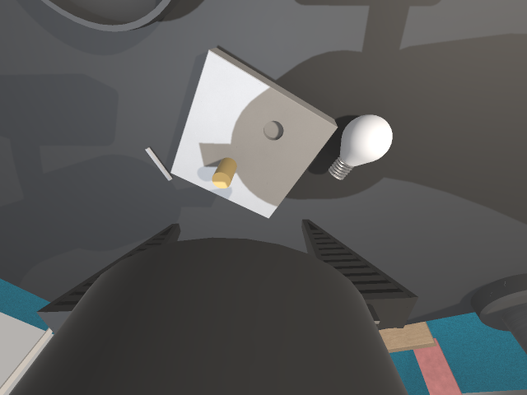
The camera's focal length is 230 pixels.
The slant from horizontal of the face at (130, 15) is 67 degrees.
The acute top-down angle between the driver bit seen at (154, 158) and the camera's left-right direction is 67 degrees.
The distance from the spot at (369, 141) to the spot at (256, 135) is 0.07 meters.
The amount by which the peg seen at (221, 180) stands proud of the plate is 0.02 meters.
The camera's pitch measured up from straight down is 37 degrees.
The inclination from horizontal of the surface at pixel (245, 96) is 0 degrees.
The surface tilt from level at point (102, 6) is 66 degrees.
